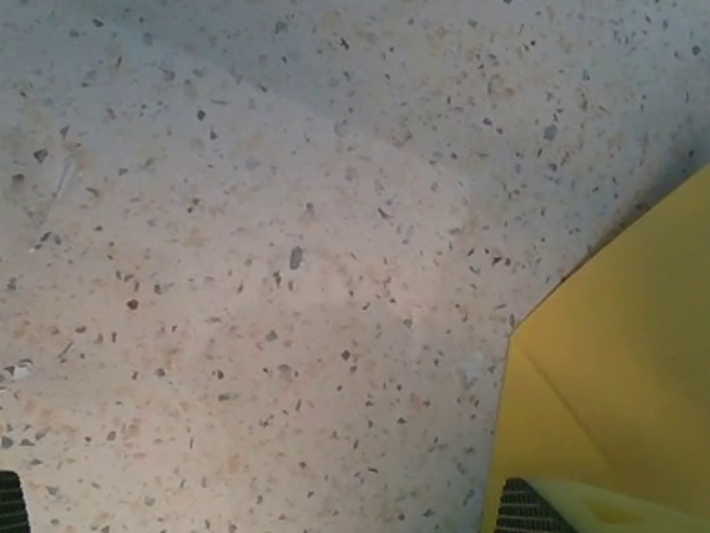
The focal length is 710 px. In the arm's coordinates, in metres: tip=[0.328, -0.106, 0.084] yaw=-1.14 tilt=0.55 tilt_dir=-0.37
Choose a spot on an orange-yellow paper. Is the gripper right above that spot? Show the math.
Orange-yellow paper: pixel (669, 376)
Spot straight below the gripper: (131, 369)
Error right in the image: about 0.152 m
Error up in the image: about -0.014 m
Image right, in the arm's axes = (cos(yaw), sin(yaw)) = (cos(-1.14), sin(-1.14)) = (0.418, -0.909)
Image up, in the arm's axes = (-sin(yaw), cos(yaw)) = (0.909, 0.418)
Move = error right * image right + error up * image up = 0.152 * (0.418, -0.909) + (-0.014) * (0.909, 0.418) = (0.051, -0.144) m
Target = tip + move = (0.328, -0.106) + (0.051, -0.144) = (0.379, -0.250) m
Length of the move = sqrt(0.051^2 + (-0.144)^2) = 0.153 m
Lined up (within 0.02 m)? 0.153 >= 0.02, so no
